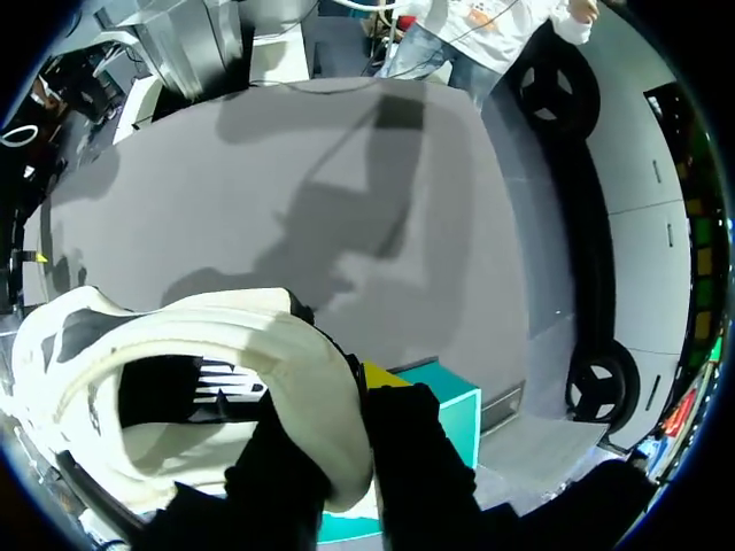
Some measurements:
Query: In three-dimensional space, how far apart are the point at (466, 157) and the point at (457, 305)? Roughly is fine.
Result: 33 cm
Query: Which sits closer to the camera, the point at (276, 91) or the point at (492, 101), in this frame?
Result: The point at (276, 91)
Query: Where along the depth axis is the point at (457, 305), counting from the camera? Roughly is fine.
Result: 44 cm
